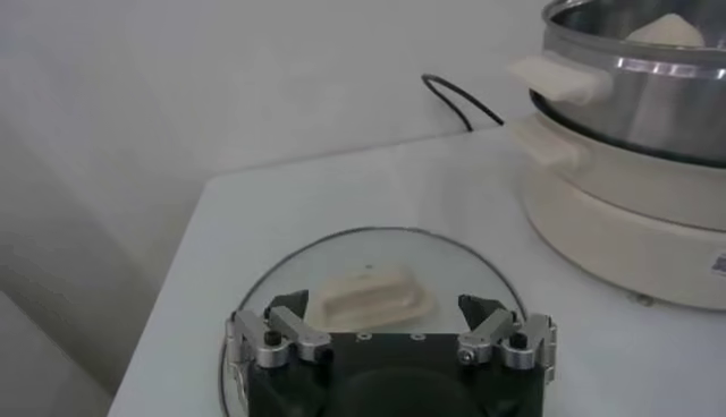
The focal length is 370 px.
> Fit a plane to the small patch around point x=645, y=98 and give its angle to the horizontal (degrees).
87°
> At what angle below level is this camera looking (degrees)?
38°
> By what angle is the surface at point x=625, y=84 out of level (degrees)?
85°
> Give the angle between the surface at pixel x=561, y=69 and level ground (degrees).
18°
